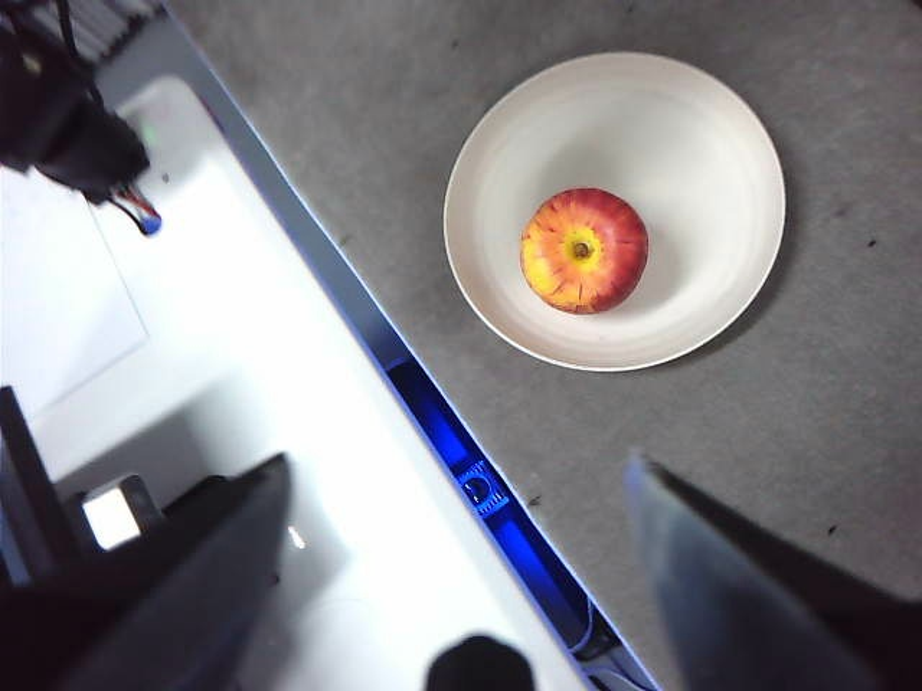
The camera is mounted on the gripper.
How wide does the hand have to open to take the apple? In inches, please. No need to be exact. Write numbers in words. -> Three inches
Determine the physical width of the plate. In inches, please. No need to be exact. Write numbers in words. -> Eight inches
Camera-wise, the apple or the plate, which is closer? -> The apple
